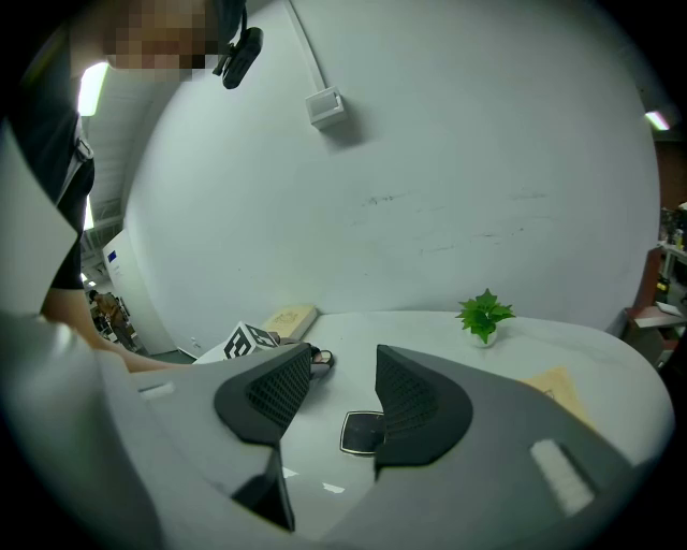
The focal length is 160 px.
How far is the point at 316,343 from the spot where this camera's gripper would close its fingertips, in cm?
35.2

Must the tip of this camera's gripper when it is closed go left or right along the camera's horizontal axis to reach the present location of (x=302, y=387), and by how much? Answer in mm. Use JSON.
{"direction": "left", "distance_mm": 19}

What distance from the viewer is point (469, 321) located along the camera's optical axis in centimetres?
25.0

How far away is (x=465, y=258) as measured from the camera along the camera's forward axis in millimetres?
367

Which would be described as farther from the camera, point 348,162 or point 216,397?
point 348,162

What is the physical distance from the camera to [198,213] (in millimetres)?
562

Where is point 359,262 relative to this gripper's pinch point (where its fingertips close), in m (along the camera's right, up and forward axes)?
(0.050, 0.073, 0.343)

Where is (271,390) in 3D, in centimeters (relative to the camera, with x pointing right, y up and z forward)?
(-3.3, -5.5, 6.1)

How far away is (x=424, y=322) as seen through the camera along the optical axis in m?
0.380

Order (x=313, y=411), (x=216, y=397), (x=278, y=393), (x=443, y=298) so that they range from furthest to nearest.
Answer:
(x=443, y=298)
(x=313, y=411)
(x=278, y=393)
(x=216, y=397)

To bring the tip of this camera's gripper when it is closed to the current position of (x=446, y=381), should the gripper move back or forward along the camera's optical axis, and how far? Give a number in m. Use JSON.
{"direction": "back", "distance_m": 0.055}

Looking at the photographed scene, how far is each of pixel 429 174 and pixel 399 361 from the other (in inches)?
16.16

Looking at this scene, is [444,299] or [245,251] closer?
[444,299]

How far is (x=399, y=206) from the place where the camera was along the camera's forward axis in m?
0.371

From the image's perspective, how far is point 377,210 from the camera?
38.8 cm

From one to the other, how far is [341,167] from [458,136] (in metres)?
0.301

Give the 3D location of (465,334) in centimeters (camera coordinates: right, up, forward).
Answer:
(27.3, -14.5, 29.9)

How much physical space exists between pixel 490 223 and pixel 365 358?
1.477 ft

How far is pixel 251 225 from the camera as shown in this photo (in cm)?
50.0

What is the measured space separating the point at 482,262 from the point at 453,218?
14.8 centimetres

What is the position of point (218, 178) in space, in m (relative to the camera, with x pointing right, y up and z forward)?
(-0.473, 0.344, 0.472)

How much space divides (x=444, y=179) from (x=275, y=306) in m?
0.688

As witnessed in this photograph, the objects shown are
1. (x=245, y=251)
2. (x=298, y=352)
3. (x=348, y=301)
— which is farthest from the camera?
(x=245, y=251)

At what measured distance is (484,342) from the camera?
20.7 centimetres

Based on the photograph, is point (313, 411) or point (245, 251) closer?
point (313, 411)

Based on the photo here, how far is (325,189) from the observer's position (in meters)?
0.399

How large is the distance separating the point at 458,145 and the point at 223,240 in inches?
32.71
